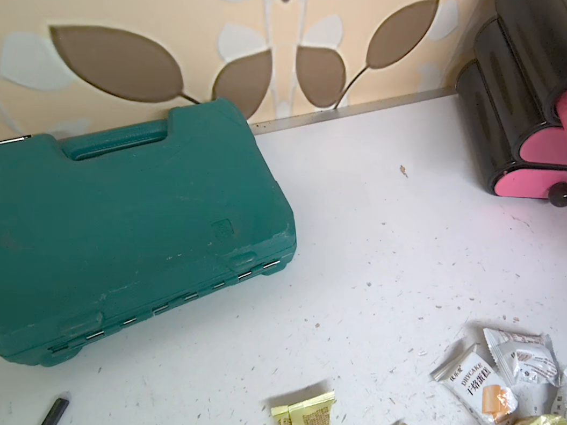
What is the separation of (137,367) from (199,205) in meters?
0.140

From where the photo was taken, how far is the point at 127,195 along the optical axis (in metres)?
0.357

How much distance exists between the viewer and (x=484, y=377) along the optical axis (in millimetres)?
289

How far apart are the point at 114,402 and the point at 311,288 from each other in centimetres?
18.6

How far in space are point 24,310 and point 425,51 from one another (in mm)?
532

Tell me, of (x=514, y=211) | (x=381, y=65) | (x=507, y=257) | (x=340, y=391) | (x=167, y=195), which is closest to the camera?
(x=340, y=391)

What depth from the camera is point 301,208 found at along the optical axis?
0.423m

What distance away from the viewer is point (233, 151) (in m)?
0.390

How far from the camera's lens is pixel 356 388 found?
31.5cm

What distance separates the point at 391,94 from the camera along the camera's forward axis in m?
0.558

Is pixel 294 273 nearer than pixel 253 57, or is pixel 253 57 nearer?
pixel 294 273

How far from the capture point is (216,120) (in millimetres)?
412

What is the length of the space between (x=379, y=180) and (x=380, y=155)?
0.137ft

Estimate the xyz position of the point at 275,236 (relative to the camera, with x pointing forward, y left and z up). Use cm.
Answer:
(33.8, 0.5, -2.1)

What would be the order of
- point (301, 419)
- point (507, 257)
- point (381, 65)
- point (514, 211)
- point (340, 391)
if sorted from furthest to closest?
point (381, 65), point (514, 211), point (507, 257), point (340, 391), point (301, 419)

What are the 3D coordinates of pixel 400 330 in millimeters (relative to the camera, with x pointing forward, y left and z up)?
(344, -119, -113)

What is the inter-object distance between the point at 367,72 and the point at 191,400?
43.5cm

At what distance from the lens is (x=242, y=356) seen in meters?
0.331

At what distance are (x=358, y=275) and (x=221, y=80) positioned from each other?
0.866ft

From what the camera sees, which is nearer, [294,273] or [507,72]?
[294,273]

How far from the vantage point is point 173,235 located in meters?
0.336

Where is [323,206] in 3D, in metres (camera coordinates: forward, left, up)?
(0.426, -0.050, 0.007)

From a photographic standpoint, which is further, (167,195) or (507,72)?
(507,72)
